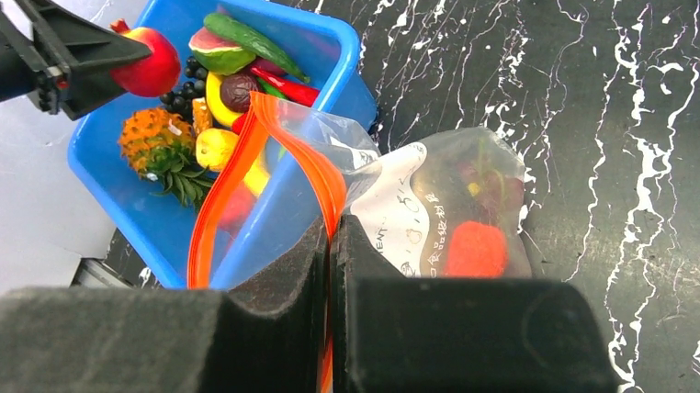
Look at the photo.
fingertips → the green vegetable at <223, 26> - 44 cm
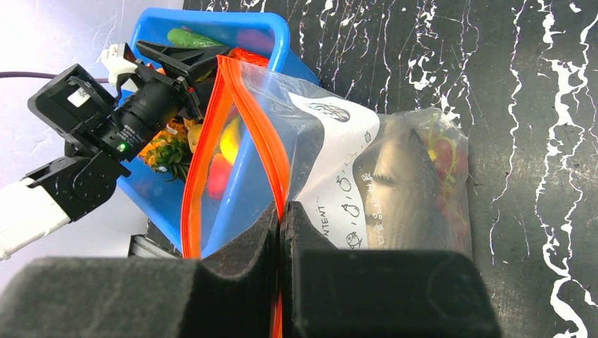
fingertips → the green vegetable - 44 cm
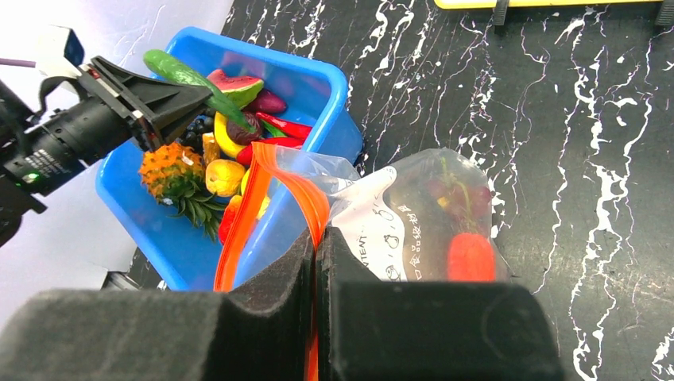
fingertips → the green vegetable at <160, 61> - 39 cm
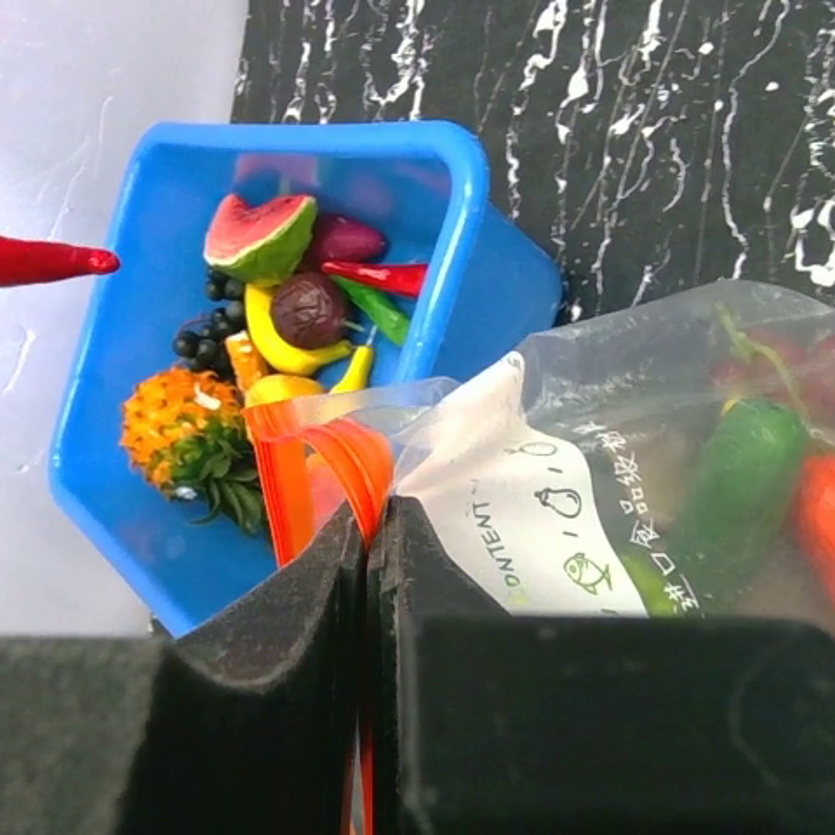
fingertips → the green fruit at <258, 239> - 42 cm
